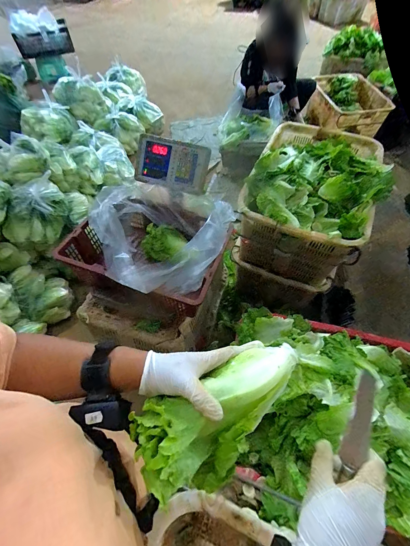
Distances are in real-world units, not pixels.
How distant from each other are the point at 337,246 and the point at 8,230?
1480mm

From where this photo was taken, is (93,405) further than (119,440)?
No

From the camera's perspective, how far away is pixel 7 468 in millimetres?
182

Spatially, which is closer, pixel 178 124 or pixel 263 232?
pixel 263 232

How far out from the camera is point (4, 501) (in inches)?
6.69

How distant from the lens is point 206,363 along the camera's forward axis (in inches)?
13.13

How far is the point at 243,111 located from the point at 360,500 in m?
2.094

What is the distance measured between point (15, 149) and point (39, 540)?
1.689m

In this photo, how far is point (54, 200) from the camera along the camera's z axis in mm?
1346

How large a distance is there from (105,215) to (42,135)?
1.866m

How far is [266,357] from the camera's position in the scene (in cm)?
33.2

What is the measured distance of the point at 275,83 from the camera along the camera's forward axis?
1868 millimetres

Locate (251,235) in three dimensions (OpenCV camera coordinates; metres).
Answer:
(0.188, -0.151, 1.045)

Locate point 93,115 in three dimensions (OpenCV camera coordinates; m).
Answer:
(-0.899, -1.280, 2.090)

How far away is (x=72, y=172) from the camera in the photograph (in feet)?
5.353

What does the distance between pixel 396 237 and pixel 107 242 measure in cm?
160.6

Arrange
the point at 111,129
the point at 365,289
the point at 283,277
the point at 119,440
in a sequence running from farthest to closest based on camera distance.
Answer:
the point at 111,129
the point at 365,289
the point at 283,277
the point at 119,440

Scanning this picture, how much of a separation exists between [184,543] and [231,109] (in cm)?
211.9

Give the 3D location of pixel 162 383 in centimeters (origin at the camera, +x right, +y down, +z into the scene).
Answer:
(-5.0, 13.1, 30.7)

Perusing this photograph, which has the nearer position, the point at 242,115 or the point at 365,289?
the point at 365,289

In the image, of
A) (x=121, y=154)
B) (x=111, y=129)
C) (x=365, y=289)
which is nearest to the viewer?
(x=365, y=289)

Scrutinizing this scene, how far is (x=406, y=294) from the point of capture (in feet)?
4.306

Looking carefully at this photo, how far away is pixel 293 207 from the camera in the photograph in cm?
95.6
